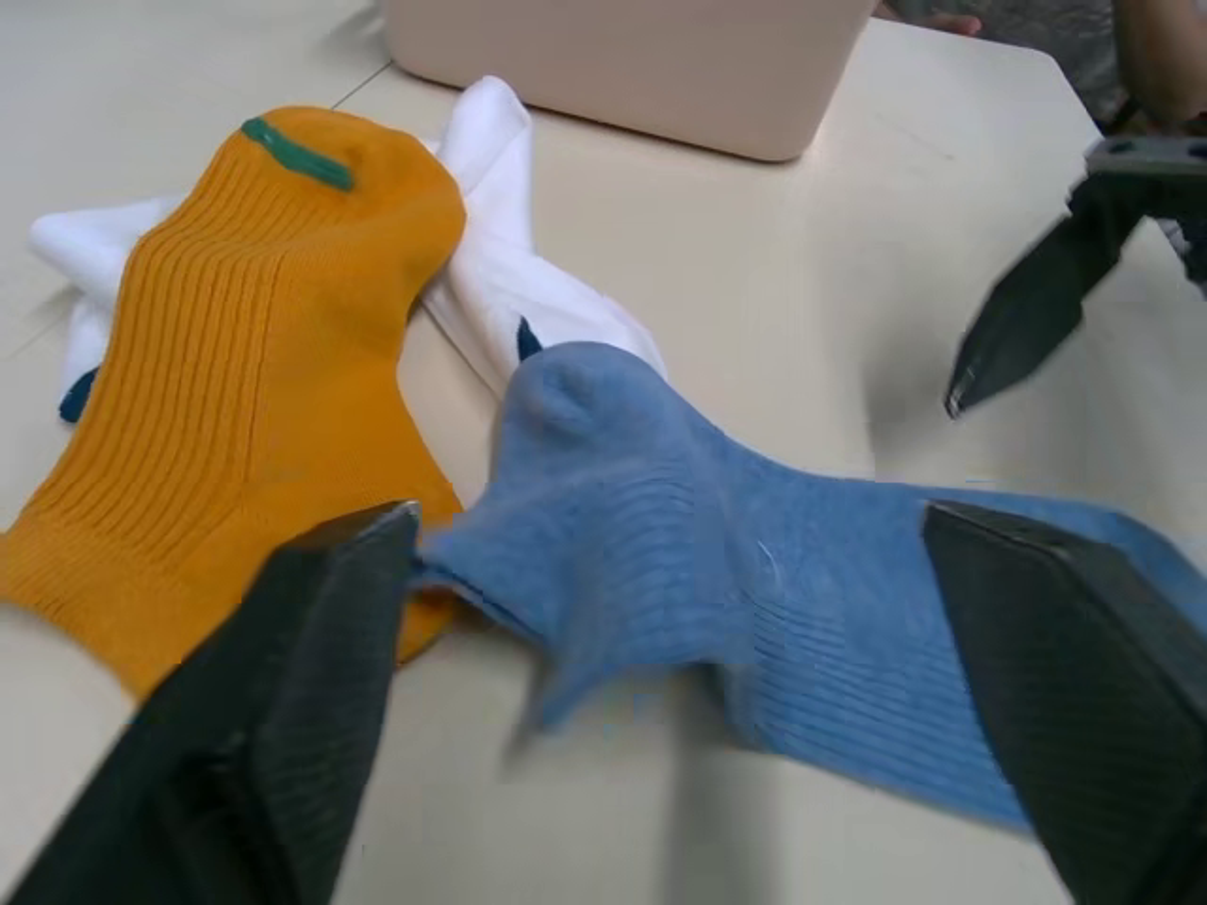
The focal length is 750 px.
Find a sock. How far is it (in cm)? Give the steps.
Pixel: (246, 423)
Endpoints: (112, 342), (455, 498)
Apparent size = √((455 - 112)² + (498 - 342)²) = 377 px
Real size ≈ 8.1 cm
Depth = focal length · real size / apparent size = 750 · 8.1 / 377 = 16.1 cm
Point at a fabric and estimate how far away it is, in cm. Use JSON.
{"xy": [685, 547], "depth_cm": 13.0}
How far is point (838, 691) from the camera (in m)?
0.161
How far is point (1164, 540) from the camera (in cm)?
20.1
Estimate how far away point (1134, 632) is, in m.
0.063
